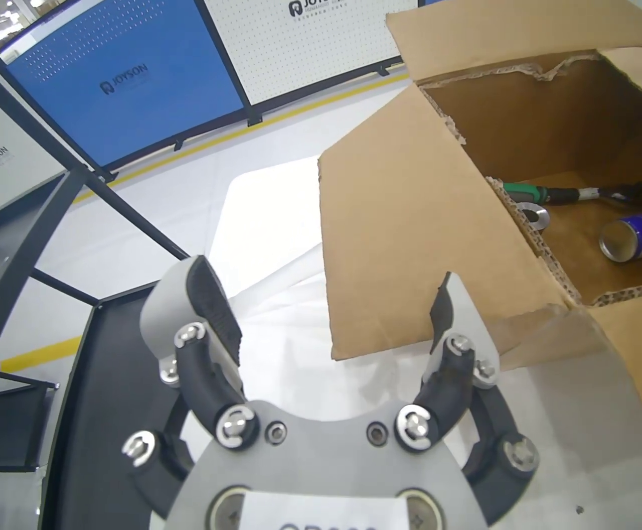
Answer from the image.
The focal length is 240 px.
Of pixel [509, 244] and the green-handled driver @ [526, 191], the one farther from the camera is the green-handled driver @ [526, 191].
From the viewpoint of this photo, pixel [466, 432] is 19.7 cm away.
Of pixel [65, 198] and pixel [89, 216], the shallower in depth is pixel [65, 198].
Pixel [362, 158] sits 21.9 cm from the camera.
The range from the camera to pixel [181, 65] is 168.7 cm.
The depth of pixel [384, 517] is 4.5 cm.
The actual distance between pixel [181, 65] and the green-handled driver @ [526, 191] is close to 239.4 cm.
